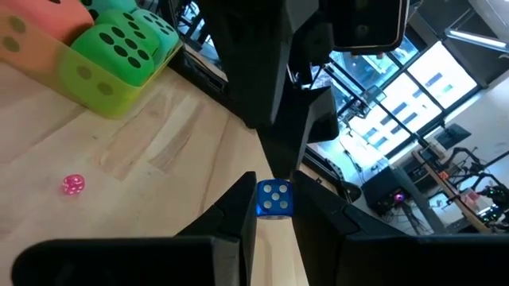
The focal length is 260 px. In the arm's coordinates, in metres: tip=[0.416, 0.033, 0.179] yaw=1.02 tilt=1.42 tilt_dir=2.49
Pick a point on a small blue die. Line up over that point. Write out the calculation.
Small blue die: pixel (274, 198)
Where the gripper would land: below the picture
Gap right in the picture: about -0.004 m
Gap up in the picture: about -0.012 m (measured parallel to the ground, though from here the point appears above the landing spot)
Picture right, in the arm's axes = (cos(yaw), sin(yaw)) = (cos(1.02), sin(1.02)) = (0.523, 0.852)
Picture up, in the arm's axes = (-sin(yaw), cos(yaw)) = (-0.852, 0.523)
Move = gap right * picture right + gap up * picture up = -0.004 * (0.523, 0.852) + (-0.012) * (-0.852, 0.523) = (0.008, -0.010) m
Target = tip + move = (0.416, 0.033) + (0.008, -0.010) = (0.424, 0.023) m
Distance to move = sqrt(0.008^2 + (-0.010)^2) = 0.013 m
Already lined up (within 0.02 m)? 0.013 < 0.02, so yes
